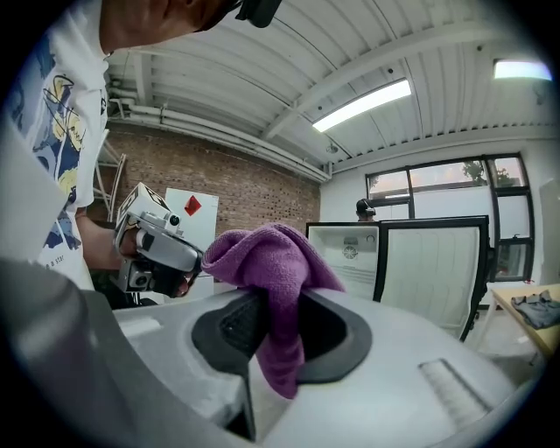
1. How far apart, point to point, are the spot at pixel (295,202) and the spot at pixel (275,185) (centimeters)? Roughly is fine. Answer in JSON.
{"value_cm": 57}
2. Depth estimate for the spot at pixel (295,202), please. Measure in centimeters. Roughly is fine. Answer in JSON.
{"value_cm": 271}
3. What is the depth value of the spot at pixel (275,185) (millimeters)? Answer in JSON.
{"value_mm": 2402}
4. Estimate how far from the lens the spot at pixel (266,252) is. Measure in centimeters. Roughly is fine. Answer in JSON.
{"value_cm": 10}
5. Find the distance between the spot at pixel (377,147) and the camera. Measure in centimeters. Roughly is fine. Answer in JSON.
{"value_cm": 202}
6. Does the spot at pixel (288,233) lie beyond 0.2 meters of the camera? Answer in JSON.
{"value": false}
